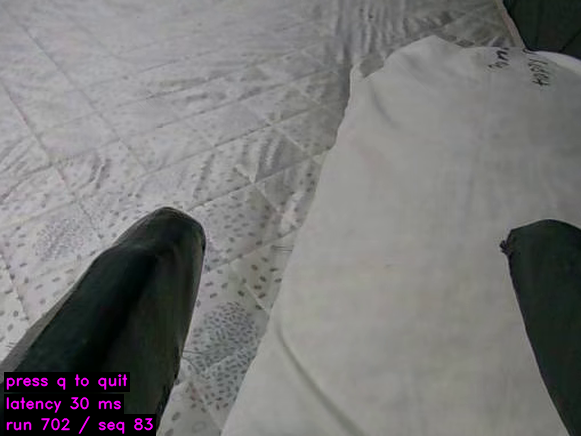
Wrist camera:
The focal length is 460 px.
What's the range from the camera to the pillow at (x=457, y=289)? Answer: 28.6 cm
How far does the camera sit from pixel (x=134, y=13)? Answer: 104.1 cm
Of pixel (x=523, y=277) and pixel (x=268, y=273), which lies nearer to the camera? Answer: pixel (x=523, y=277)
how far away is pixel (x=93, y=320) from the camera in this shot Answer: 6.3 cm
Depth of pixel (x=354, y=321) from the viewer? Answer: 29.7 cm
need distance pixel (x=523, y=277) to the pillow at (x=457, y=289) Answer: 20.2 cm
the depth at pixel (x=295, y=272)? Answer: 36.8 cm
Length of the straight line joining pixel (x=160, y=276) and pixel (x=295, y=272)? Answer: 29.6 cm
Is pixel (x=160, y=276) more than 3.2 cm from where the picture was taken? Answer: yes
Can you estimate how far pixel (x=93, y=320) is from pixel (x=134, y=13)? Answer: 112.8 cm
